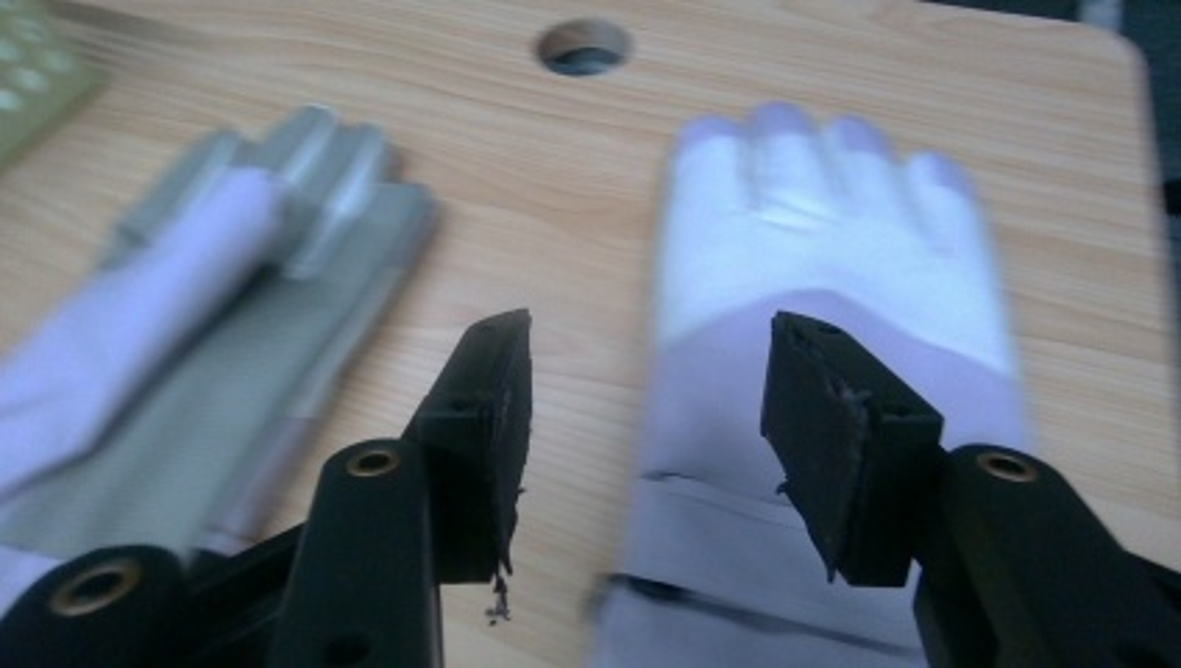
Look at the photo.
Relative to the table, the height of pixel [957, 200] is 2.9 cm.
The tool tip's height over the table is 8.5 cm.
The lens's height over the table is 18.5 cm.
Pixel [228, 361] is 2.9 cm above the table.
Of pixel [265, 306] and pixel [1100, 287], pixel [265, 306] is higher.
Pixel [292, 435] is 1.7 cm above the table.
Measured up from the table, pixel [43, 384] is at 3.3 cm.
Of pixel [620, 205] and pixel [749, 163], pixel [749, 163] is higher.
